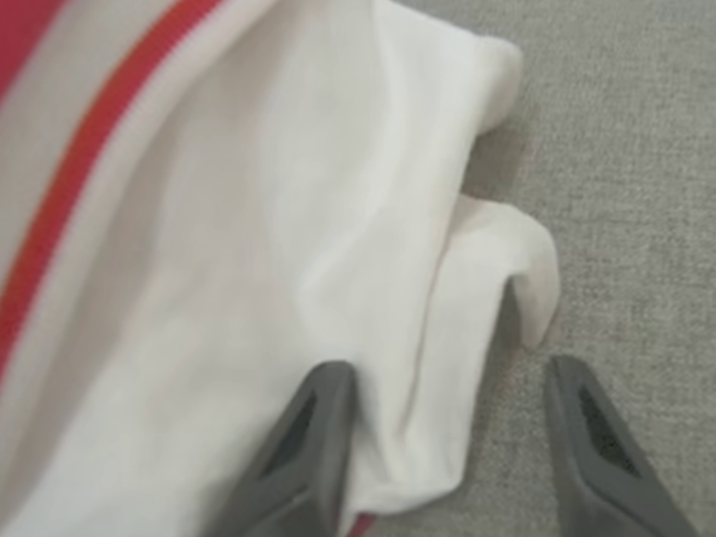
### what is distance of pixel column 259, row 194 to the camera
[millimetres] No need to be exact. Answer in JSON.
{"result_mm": 115}

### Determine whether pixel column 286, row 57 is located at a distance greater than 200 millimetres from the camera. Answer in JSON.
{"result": false}

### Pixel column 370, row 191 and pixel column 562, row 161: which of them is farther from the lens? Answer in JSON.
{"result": "pixel column 562, row 161"}

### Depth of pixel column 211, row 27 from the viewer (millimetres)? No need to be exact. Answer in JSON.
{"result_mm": 107}

